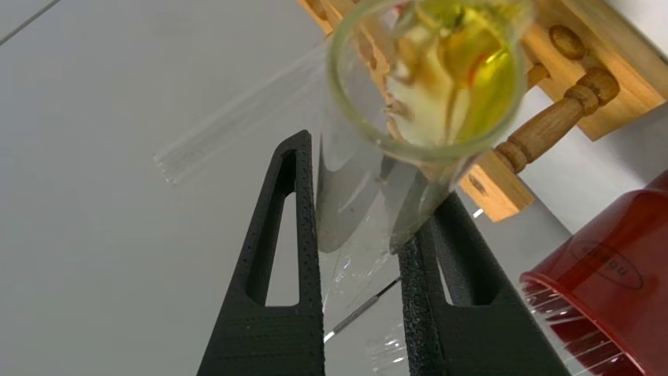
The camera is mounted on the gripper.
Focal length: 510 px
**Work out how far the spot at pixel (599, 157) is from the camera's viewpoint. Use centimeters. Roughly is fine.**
About 30 centimeters.

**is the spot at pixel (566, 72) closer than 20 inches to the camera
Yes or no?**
Yes.

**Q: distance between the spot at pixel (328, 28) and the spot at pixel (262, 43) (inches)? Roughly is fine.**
About 9 inches.

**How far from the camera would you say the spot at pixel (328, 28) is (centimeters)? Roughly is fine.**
About 24 centimeters.

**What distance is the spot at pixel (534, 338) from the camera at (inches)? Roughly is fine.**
About 3 inches.

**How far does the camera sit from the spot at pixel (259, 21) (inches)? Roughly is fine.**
About 18 inches.

